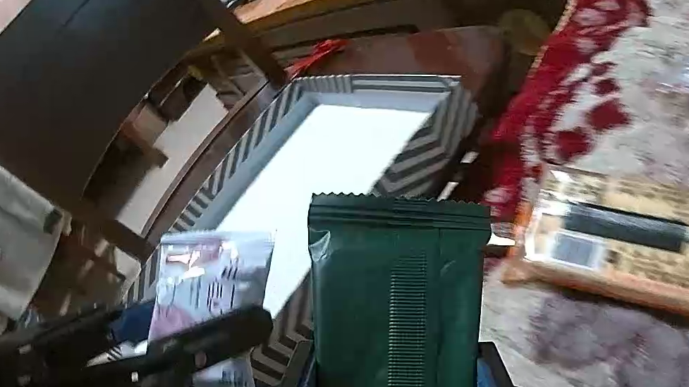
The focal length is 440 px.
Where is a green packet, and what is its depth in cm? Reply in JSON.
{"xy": [397, 266], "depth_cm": 11.7}
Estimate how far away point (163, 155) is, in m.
1.988
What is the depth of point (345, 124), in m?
0.372
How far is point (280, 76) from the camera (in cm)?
56.5
